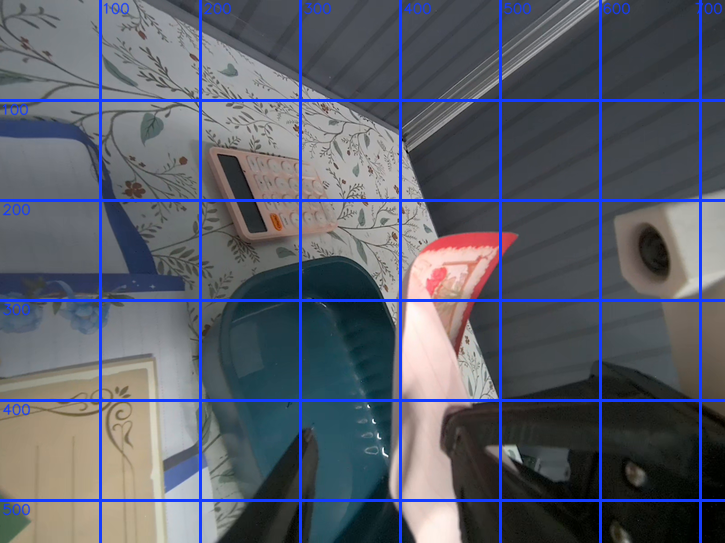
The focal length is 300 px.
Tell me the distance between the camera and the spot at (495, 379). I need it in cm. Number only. 65.0
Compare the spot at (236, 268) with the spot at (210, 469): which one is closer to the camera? spot at (210, 469)
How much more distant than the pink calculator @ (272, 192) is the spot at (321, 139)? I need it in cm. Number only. 12.1
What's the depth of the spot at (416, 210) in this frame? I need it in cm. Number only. 58.5
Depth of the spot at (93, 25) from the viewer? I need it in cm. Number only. 25.6
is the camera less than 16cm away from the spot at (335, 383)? no
